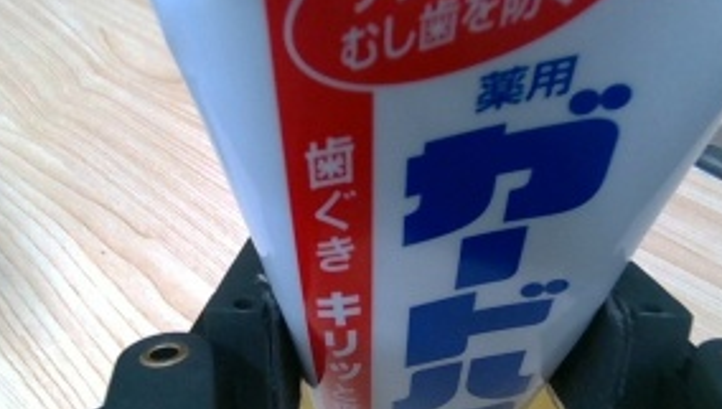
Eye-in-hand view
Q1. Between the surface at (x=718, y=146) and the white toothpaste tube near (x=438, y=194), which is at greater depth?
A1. The surface at (x=718, y=146).

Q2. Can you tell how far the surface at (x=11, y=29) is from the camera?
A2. 427 mm.

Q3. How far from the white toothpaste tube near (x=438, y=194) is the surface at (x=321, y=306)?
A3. 22 mm.

